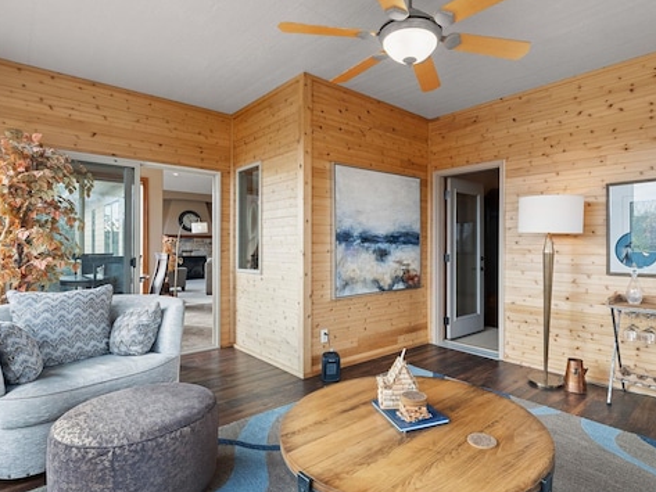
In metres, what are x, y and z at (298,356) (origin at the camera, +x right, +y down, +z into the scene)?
(-0.26, 1.07, 3.81)

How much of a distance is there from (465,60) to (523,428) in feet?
9.77

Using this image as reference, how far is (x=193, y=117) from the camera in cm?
480

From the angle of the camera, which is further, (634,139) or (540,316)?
(540,316)

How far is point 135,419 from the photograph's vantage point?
187 centimetres

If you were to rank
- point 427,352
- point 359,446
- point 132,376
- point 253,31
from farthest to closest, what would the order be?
point 427,352, point 253,31, point 132,376, point 359,446

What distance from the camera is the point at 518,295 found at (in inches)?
156

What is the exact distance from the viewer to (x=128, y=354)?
9.26 feet

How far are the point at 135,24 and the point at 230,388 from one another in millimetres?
2959

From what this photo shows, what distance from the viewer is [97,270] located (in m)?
4.38

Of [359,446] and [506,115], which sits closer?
[359,446]

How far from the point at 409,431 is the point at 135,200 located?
157 inches

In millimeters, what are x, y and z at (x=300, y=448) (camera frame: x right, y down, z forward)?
(-97, 761, 1482)

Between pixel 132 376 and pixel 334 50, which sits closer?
pixel 132 376

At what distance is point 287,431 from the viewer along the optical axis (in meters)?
1.61

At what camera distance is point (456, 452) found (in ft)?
4.61

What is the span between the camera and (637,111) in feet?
10.2

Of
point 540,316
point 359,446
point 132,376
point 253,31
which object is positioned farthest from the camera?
point 540,316

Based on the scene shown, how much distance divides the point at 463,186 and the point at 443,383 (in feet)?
11.6

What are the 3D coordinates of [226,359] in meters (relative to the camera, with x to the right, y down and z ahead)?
(-1.08, 1.25, 4.42)

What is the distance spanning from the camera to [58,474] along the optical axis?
1777 mm

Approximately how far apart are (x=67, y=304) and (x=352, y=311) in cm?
244

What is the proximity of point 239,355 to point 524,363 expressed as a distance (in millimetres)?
3125
